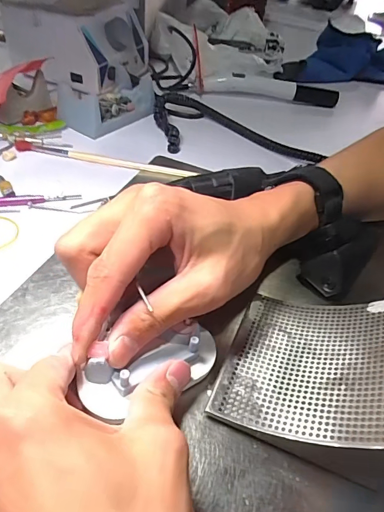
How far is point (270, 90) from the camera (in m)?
0.522
